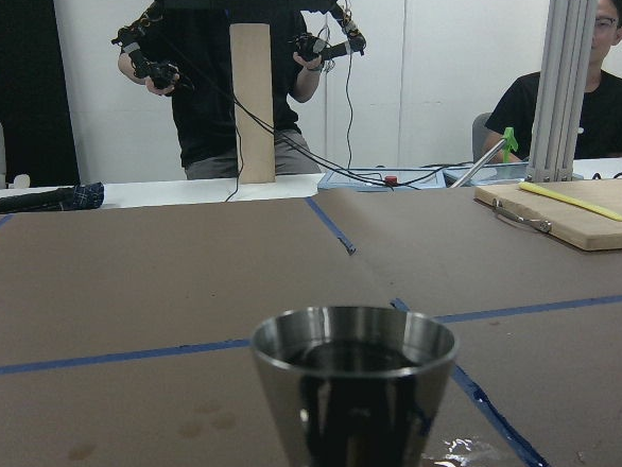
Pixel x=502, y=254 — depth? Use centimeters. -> Roughly 50.1 centimetres.
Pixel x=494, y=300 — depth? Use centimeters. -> Roughly 40.1 centimetres.
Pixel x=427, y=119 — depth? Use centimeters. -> Roughly 277.2 centimetres.
